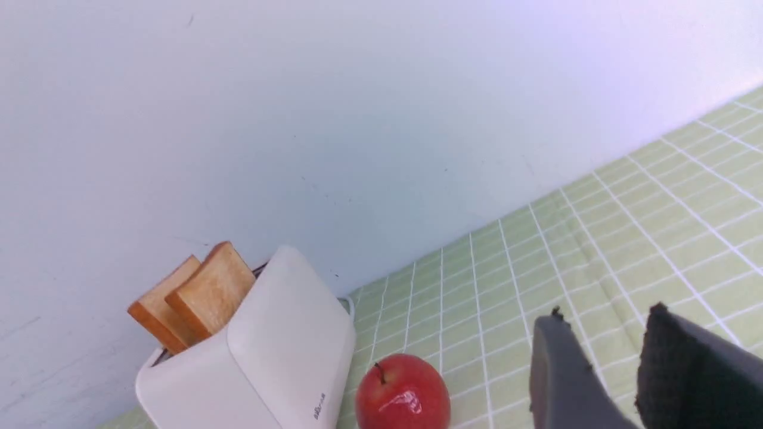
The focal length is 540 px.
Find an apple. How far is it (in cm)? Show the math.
Position in the image: (401, 397)
Endpoints: (357, 391), (447, 391)
Size in pixels = 447 − 357 = 90 px
True size ≈ 7.6 cm
Depth = focal length × true size ÷ size in pixels = 540 × 7.6 ÷ 90 = 45.6 cm
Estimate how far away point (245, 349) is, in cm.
46.0
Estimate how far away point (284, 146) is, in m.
0.766
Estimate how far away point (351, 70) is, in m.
0.717
